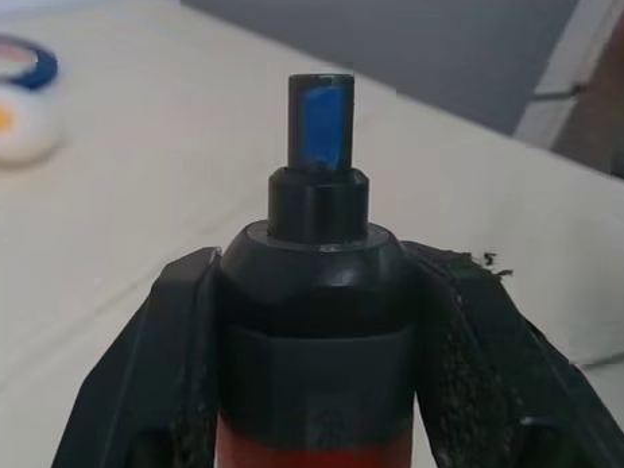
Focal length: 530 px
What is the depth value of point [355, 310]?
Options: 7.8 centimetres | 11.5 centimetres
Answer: 7.8 centimetres
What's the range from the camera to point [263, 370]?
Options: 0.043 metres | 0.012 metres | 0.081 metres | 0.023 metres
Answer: 0.081 metres
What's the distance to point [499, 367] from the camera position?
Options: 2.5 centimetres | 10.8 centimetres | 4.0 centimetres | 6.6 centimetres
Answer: 6.6 centimetres
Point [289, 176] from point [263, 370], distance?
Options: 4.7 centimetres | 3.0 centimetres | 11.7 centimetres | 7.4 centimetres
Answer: 3.0 centimetres
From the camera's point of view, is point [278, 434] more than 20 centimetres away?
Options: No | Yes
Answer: No
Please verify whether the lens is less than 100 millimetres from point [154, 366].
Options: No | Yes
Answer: Yes
